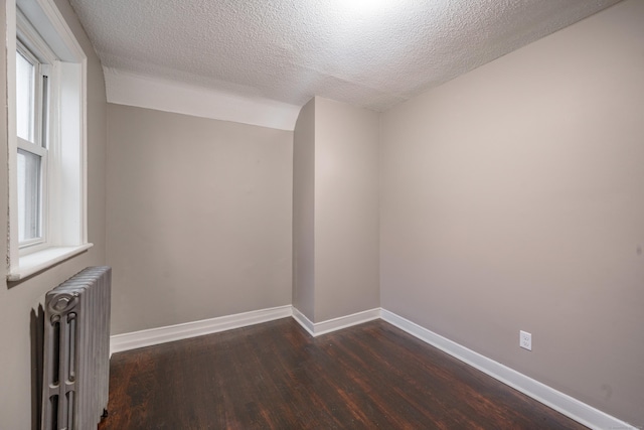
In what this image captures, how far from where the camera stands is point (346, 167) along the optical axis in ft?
9.30

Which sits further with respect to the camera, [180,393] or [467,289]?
[467,289]

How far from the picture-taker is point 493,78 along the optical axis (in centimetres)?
201

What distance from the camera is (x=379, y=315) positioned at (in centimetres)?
309

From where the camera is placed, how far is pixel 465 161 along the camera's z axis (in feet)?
7.23

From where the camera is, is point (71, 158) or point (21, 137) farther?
point (71, 158)

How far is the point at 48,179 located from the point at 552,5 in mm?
3102

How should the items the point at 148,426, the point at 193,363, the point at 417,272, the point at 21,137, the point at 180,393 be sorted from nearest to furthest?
the point at 21,137
the point at 148,426
the point at 180,393
the point at 193,363
the point at 417,272

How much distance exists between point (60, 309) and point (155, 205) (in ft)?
5.22

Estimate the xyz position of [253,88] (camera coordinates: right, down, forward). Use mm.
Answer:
(-680, -1251, 2504)

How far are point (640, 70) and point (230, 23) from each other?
2.37 m

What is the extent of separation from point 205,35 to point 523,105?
231cm

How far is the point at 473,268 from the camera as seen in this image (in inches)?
84.2

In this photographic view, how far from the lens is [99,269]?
1.56m

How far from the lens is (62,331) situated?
3.41ft

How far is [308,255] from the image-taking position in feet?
9.03

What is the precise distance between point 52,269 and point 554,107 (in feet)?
9.98

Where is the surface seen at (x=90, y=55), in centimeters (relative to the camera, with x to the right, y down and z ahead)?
(-165, -113, 181)

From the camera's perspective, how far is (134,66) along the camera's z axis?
2.14m

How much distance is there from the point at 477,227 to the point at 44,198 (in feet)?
9.76

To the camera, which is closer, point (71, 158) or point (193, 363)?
point (71, 158)

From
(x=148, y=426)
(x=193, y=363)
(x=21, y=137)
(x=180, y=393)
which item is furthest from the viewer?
(x=193, y=363)

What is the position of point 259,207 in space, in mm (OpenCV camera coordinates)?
(-727, -81, 2936)
